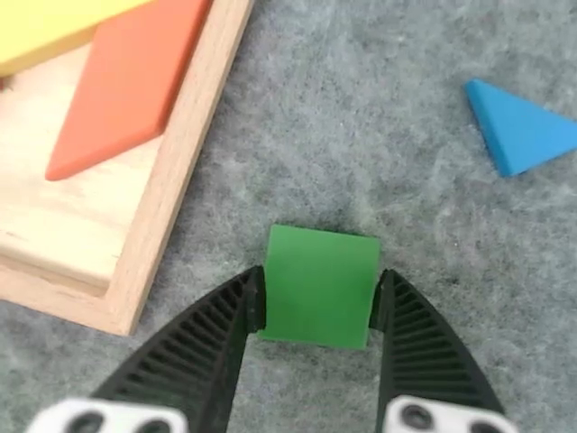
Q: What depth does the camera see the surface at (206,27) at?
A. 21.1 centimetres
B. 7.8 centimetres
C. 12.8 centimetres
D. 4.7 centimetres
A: C. 12.8 centimetres
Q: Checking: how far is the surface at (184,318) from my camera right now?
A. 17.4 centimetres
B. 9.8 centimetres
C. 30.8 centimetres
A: B. 9.8 centimetres
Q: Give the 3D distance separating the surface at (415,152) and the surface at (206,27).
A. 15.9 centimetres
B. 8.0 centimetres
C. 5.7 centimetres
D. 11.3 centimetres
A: B. 8.0 centimetres
